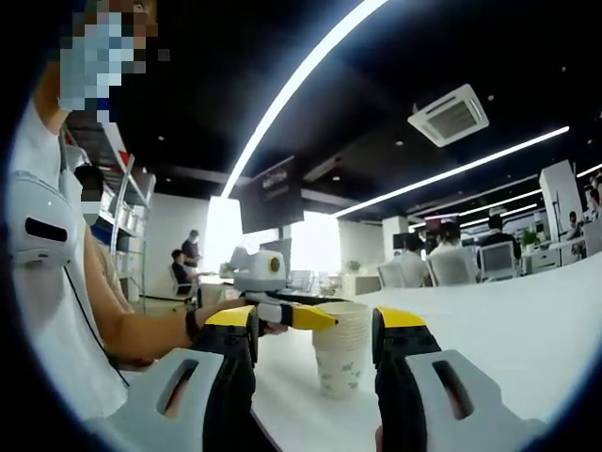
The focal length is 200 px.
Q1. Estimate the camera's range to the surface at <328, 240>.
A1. 6.416 meters

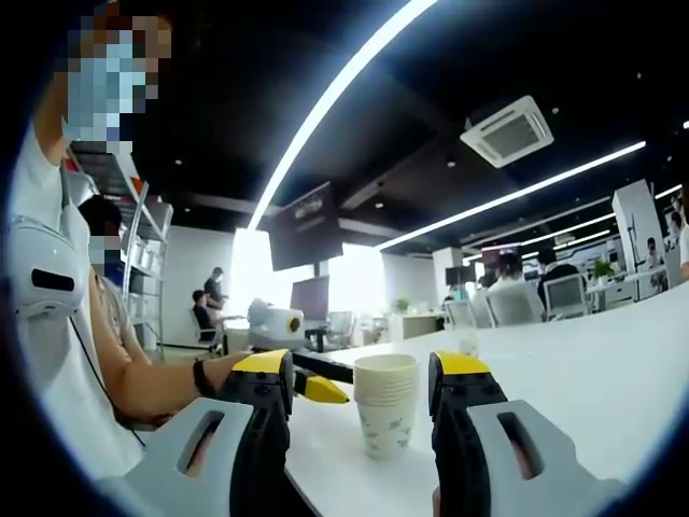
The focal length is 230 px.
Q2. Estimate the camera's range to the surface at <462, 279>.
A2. 4.873 meters

